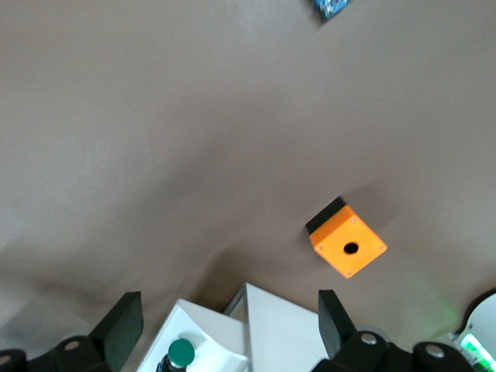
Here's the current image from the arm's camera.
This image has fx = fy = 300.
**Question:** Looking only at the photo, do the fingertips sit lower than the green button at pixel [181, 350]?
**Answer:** No

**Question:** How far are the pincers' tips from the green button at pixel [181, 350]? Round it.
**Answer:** 27 cm

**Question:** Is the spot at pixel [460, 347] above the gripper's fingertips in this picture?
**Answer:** No

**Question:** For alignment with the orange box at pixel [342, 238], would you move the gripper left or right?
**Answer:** Right

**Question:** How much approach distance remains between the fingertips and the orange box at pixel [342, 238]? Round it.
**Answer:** 24 cm

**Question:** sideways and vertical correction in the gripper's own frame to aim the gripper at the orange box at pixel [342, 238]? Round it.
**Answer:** 14 cm to the right, then 4 cm down

